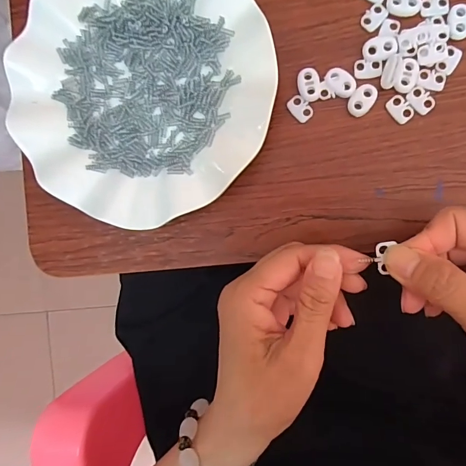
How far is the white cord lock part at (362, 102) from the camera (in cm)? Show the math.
Endpoints: (373, 85), (351, 115)
True size ≈ 2.5 cm
Size in pixels = √((373 − 351)² + (115 − 85)²) = 37 px
Focal length ≈ 390 px
Depth = focal length × true size ÷ size in pixels = 390 × 2.5 ÷ 37 = 26.4 cm
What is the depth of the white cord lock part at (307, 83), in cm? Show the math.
Endpoints: (309, 67), (309, 102)
True size ≈ 2.4 cm
Size in pixels = 102 − 67 = 35 px
Depth = focal length × true size ÷ size in pixels = 390 × 2.4 ÷ 35 = 26.7 cm
